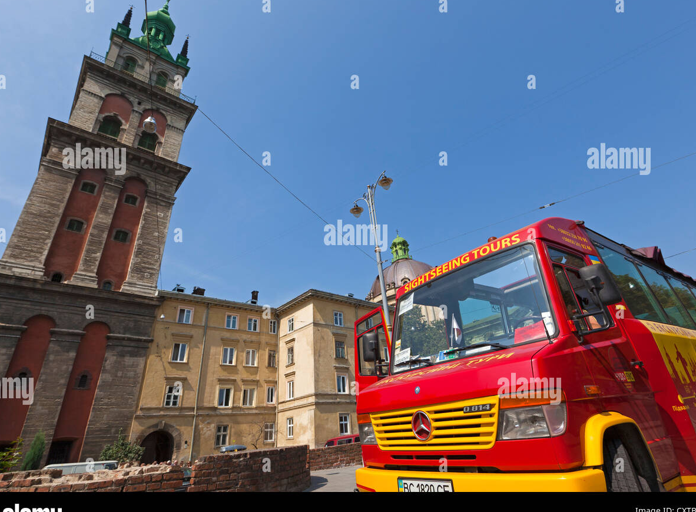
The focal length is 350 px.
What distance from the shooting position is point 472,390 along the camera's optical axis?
3.33m

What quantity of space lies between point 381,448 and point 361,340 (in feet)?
9.07

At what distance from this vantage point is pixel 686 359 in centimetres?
484

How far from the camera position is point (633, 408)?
143 inches

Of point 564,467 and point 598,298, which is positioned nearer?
point 564,467

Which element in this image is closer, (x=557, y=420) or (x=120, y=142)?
(x=557, y=420)

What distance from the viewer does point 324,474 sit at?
15.6 meters

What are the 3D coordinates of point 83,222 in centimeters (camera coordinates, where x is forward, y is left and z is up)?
(2592, 1942, 241)

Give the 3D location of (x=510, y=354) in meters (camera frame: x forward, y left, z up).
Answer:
(3.41, -1.64, -1.00)

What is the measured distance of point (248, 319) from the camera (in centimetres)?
3304

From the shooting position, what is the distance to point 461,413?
11.1 feet

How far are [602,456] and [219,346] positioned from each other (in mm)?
30845

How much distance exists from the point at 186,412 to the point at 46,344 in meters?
10.1

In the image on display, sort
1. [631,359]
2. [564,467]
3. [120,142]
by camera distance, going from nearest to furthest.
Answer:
[564,467] → [631,359] → [120,142]

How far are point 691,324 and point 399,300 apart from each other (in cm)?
523

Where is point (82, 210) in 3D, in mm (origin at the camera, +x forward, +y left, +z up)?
(26246, 19686, 3357)

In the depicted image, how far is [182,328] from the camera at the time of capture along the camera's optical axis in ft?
93.3

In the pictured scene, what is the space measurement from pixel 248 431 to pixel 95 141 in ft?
85.3

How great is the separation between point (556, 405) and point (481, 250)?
2306 millimetres

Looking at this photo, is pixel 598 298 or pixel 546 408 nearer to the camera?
pixel 546 408

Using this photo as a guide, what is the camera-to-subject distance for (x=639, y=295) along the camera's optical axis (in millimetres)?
5214

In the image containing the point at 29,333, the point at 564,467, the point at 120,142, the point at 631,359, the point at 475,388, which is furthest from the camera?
the point at 120,142

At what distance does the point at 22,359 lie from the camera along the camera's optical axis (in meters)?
20.6
